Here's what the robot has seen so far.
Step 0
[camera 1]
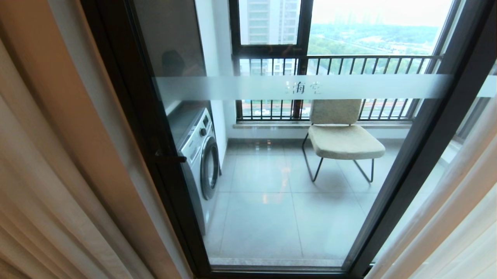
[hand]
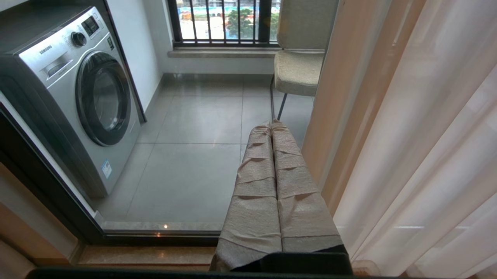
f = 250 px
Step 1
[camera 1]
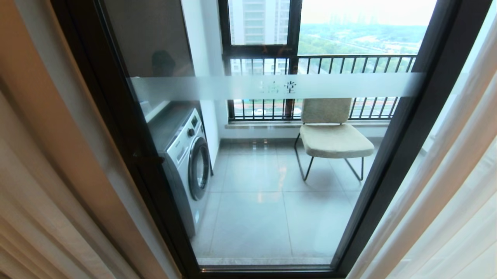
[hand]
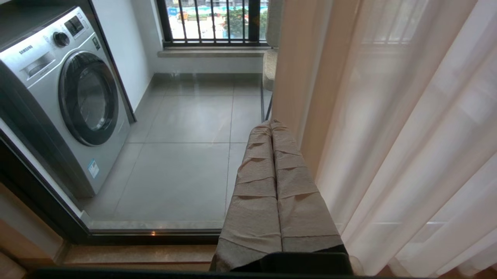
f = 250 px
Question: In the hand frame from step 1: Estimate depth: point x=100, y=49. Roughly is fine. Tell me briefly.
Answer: The photo places point x=100, y=49 at a depth of 125 cm.

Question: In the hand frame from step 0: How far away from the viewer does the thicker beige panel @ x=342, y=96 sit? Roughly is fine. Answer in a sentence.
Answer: From where the picture was taken, the thicker beige panel @ x=342, y=96 is about 41 cm away.

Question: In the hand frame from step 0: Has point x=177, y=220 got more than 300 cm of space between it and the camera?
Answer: no

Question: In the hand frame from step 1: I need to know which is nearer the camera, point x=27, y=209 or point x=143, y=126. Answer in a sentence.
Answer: Between point x=27, y=209 and point x=143, y=126, the one more in the foreground is point x=27, y=209.

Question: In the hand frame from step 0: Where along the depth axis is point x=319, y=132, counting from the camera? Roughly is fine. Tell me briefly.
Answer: Point x=319, y=132 lies at roughly 46 cm from the camera.

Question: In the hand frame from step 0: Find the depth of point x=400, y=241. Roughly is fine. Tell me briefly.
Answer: The range from the camera to point x=400, y=241 is 78 cm.

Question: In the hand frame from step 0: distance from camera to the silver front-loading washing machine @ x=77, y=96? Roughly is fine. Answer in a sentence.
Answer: The range from the camera to the silver front-loading washing machine @ x=77, y=96 is 99 cm.

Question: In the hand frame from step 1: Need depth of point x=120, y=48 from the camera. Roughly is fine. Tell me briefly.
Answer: Point x=120, y=48 lies at roughly 146 cm from the camera.

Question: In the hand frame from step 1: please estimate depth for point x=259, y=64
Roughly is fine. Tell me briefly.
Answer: Point x=259, y=64 is at a depth of 188 cm.

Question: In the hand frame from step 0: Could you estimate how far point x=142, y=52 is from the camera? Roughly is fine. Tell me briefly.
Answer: The camera is separated from point x=142, y=52 by 157 cm.

